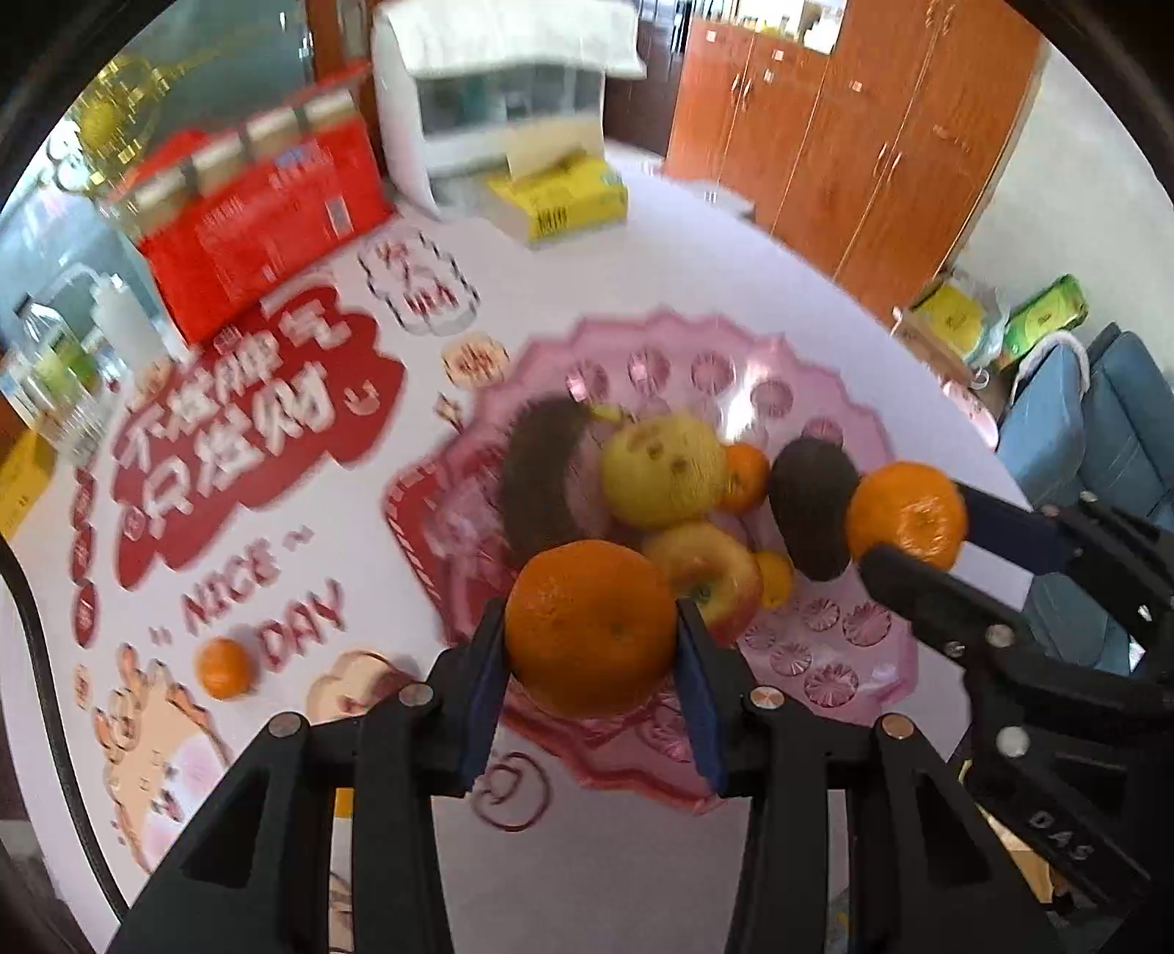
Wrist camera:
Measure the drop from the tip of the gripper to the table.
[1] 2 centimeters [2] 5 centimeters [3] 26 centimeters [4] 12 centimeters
4

